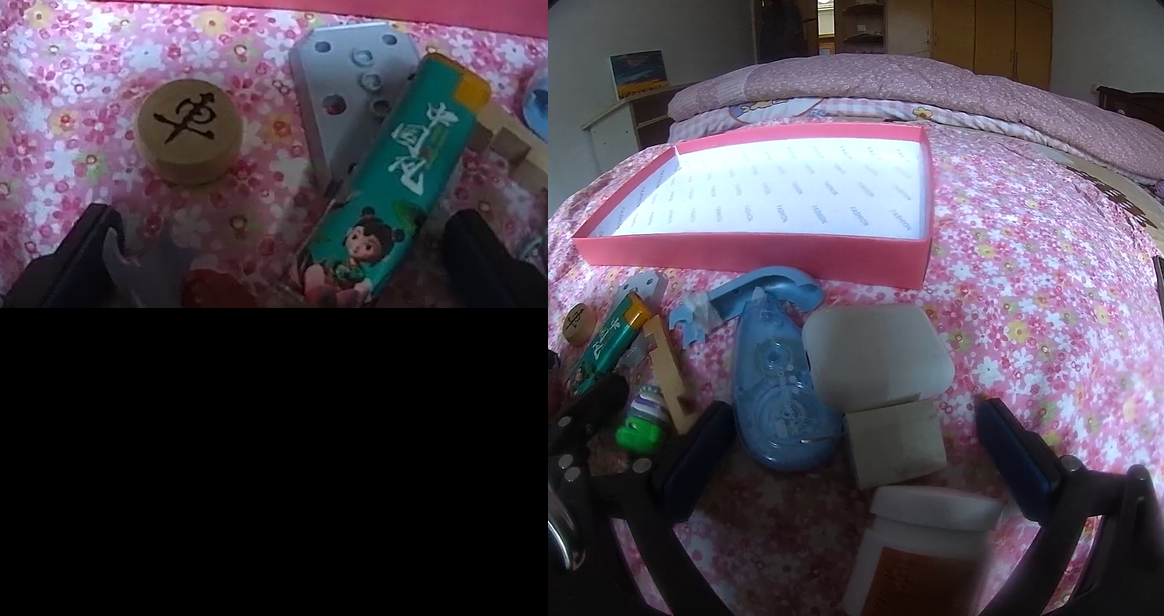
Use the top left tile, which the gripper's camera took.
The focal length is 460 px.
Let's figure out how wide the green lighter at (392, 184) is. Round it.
about 2 cm
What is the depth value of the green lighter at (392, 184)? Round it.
about 11 cm
